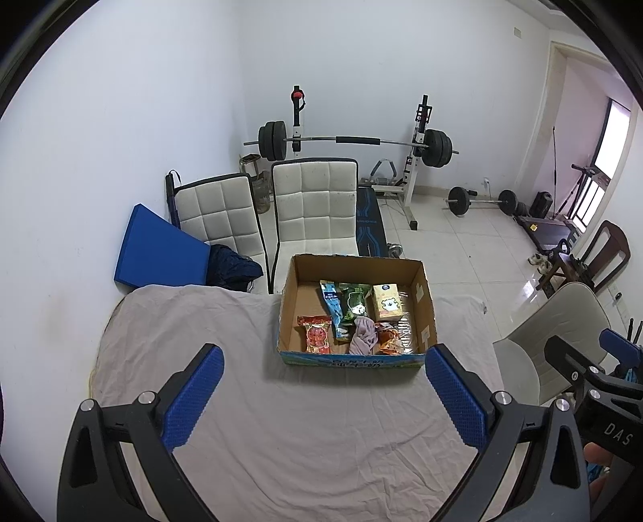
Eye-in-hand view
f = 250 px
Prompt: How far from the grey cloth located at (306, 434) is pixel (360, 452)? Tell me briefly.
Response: Around 11.8 centimetres.

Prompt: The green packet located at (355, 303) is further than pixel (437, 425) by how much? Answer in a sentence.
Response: The gap is 17.3 centimetres.

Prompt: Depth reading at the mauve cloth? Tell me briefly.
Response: Around 51.8 centimetres.

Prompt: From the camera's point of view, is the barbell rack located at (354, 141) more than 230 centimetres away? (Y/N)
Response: N

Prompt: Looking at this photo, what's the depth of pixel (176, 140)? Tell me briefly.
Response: Approximately 80.7 centimetres.

